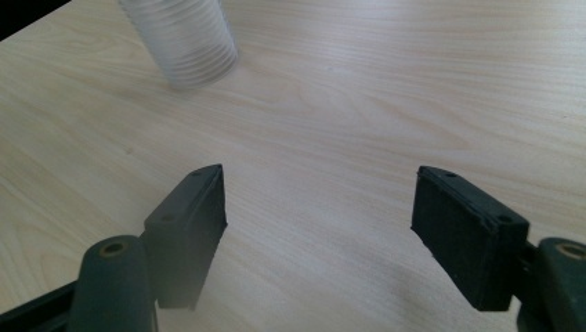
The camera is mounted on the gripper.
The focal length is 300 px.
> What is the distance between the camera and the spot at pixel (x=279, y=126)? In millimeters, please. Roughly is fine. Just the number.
202
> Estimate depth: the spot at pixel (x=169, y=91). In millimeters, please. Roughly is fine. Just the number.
257
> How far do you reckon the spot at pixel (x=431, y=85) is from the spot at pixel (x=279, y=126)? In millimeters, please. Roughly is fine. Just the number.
103
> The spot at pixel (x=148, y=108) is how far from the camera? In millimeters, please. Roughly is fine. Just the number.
248
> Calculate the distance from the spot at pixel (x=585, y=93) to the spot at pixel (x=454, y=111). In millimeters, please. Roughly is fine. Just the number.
68
